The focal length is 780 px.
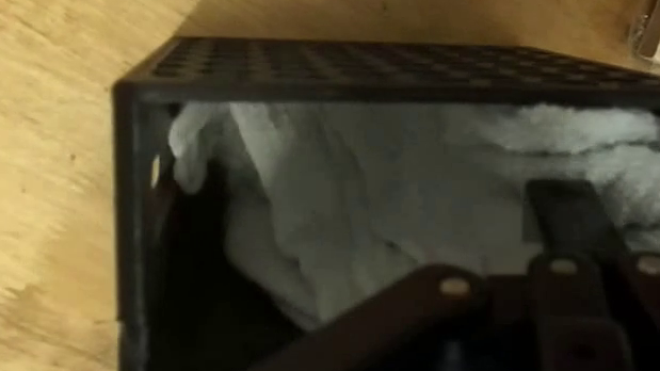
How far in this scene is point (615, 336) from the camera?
98 mm

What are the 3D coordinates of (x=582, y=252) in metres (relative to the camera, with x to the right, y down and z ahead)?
(0.043, 0.012, 0.132)

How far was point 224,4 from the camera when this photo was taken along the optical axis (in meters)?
0.277

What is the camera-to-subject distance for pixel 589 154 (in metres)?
0.165

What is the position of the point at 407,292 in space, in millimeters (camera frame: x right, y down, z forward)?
(12, 16, 119)

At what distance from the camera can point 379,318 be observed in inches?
4.45

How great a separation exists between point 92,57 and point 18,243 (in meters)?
0.071

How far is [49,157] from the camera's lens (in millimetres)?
285

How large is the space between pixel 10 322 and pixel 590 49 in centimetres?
23.8

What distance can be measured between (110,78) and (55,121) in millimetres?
24

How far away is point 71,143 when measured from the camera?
0.934 feet

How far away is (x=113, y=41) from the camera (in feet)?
0.908

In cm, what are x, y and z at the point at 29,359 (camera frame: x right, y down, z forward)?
(-10.7, 6.2, 30.4)

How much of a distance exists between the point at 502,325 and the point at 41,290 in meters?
0.219

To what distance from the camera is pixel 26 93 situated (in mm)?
278

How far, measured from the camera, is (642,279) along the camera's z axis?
120mm
